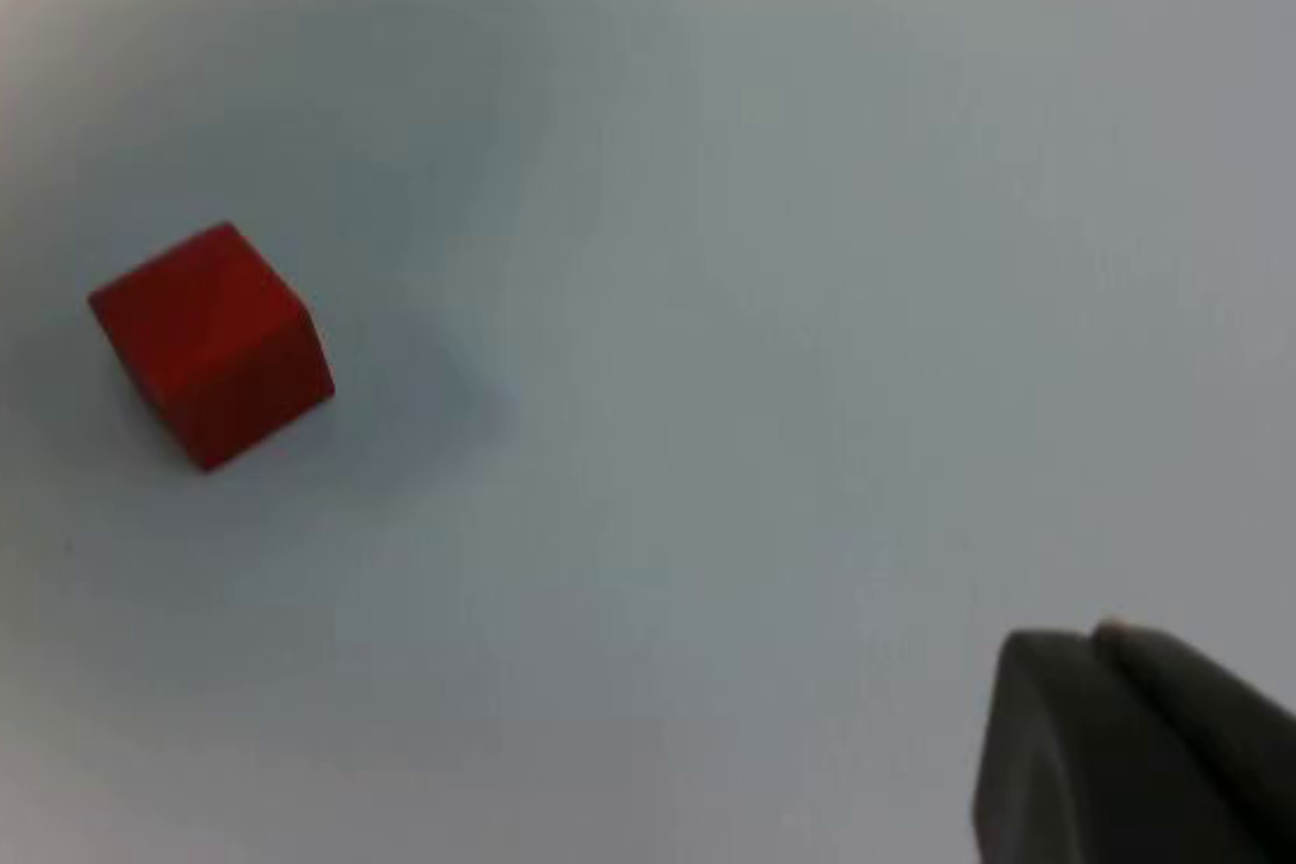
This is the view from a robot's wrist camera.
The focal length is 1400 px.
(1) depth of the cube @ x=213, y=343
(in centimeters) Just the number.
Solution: 41.6
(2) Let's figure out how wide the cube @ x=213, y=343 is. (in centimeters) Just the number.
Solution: 5.5
